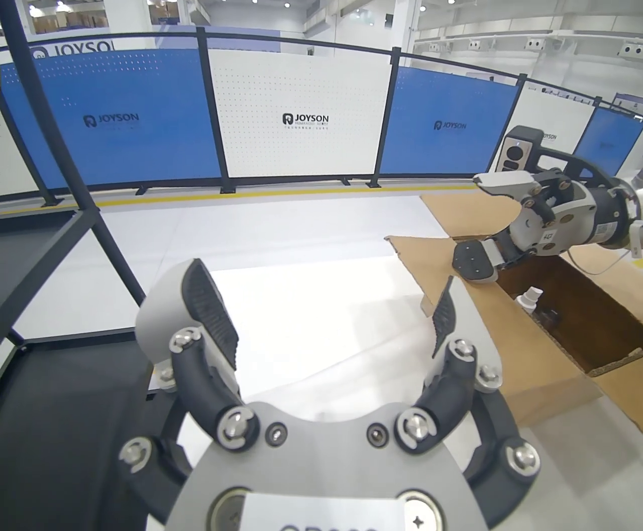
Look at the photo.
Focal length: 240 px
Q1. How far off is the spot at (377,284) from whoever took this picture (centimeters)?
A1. About 51.4cm

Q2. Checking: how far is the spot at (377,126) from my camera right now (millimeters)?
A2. About 2252mm

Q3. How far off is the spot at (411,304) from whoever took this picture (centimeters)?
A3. About 47.3cm

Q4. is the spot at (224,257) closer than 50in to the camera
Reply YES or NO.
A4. NO

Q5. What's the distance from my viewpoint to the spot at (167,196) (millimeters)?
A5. About 2094mm

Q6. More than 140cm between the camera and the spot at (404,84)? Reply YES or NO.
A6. YES

